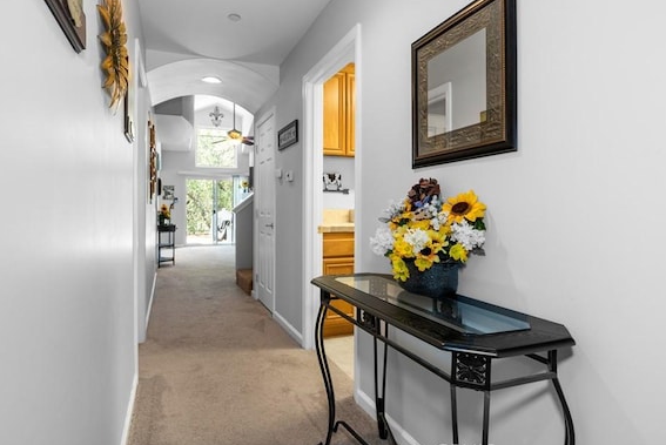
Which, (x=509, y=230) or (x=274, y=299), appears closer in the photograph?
(x=509, y=230)

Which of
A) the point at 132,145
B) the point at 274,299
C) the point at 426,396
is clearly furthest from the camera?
the point at 274,299

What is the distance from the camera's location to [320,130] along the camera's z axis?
312cm

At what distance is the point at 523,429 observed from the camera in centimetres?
133

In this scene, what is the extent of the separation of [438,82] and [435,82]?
23mm

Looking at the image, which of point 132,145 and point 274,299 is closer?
point 132,145

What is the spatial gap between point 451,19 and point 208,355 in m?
2.72

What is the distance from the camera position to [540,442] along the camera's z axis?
127 cm

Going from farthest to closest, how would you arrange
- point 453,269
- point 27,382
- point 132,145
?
point 132,145 > point 453,269 > point 27,382

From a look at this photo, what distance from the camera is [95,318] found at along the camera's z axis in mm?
1260

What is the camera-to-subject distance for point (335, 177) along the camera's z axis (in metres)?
3.88

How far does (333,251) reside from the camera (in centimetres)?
331

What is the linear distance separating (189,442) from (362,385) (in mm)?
939

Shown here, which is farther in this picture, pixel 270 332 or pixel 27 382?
pixel 270 332

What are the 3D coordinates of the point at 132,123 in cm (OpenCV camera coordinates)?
(-106, -52, 216)

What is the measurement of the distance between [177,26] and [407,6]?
6.32 feet

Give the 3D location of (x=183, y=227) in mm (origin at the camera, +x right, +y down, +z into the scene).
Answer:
(-4022, 123, 11086)

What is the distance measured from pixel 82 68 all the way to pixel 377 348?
1.79 metres

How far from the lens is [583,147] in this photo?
112 cm

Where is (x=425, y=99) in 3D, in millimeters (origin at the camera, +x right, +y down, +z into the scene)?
(387, -516, 1720)

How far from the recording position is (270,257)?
4.20 meters

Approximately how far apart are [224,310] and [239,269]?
1.63 m

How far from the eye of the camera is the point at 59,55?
84 cm
